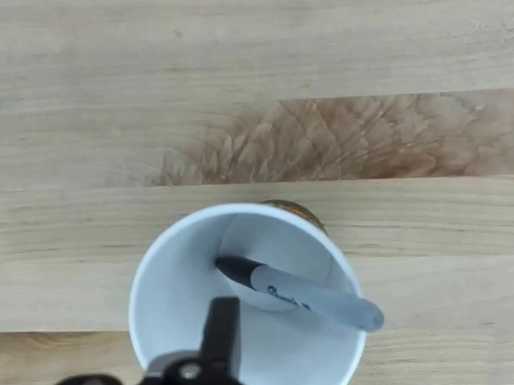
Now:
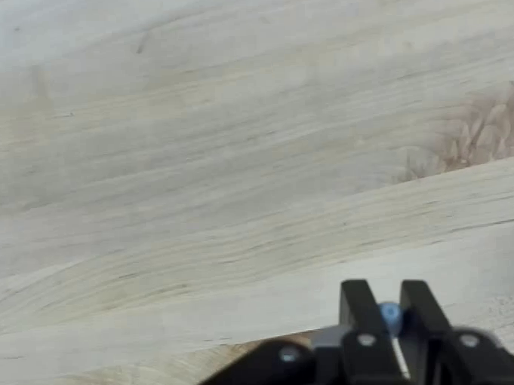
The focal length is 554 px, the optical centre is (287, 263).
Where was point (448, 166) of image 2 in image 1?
[206, 178]
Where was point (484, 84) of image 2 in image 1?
[251, 97]
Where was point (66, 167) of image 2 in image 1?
out of view
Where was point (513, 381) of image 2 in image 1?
on the gripper
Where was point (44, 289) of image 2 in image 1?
out of view
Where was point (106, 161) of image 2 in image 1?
out of view
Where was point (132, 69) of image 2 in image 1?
out of view
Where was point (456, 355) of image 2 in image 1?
on the gripper
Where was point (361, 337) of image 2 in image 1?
on the gripper
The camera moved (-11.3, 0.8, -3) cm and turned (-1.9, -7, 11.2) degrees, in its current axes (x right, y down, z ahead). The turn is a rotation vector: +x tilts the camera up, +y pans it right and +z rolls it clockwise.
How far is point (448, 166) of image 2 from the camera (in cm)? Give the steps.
Match in image 1: (206, 178)
Lens distortion: small
With the camera's turn undone = (206, 178) rotated by (1.9, 7, -11.2) degrees = (257, 171)
Shift in x = 257 - 448 = -191 px
Pixels from centre = 257 - 287 = -30 px
Depth = (focal length * move right - pixels from centre * move ahead) / shift = (554 * (-11.3) - (-30) * (-3)) / (-191) = (-6260.2 - 90) / (-191) = -6350.2 / (-191) = 33.2 cm
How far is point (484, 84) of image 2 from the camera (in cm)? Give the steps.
Match in image 1: (251, 97)
Lens distortion: small
With the camera's turn undone = (251, 97) rotated by (1.9, 7, -11.2) degrees = (285, 81)
Shift in x = 285 - 484 = -199 px
Pixels from centre = 285 - 287 = -2 px
Depth = (focal length * move right - pixels from centre * move ahead) / shift = (554 * (-11.3) - (-2) * (-3)) / (-199) = (-6260.2 - 6) / (-199) = -6266.2 / (-199) = 31.5 cm
